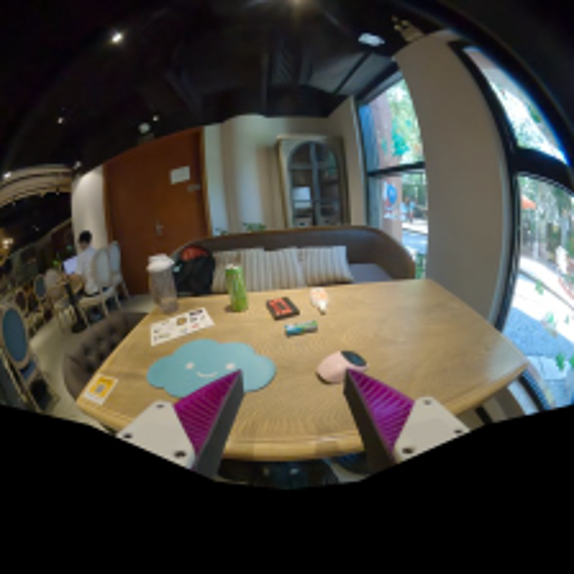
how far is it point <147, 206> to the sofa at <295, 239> My estimate is 2.7 m.
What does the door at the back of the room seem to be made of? The door looks like it is made of wood.
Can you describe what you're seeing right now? I see my two gripper fingers over a wooden table in a café-like room, with a smiling blue cloud-shaped mat, a pink and black mouse-like object, a green can-like container and other small items on it, and a cushioned bench and large windows beyond.
